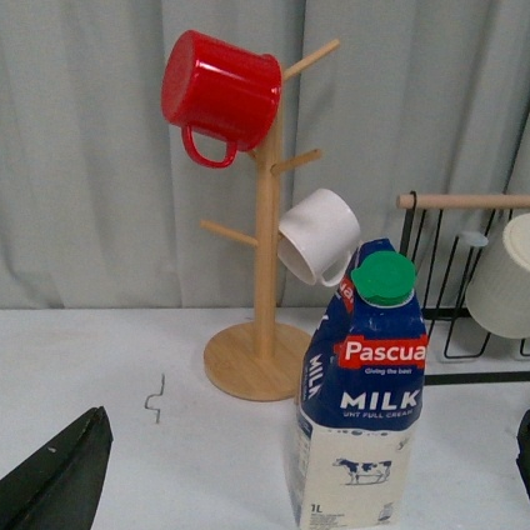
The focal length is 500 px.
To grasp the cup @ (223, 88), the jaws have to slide left.
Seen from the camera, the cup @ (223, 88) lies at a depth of fourteen inches.
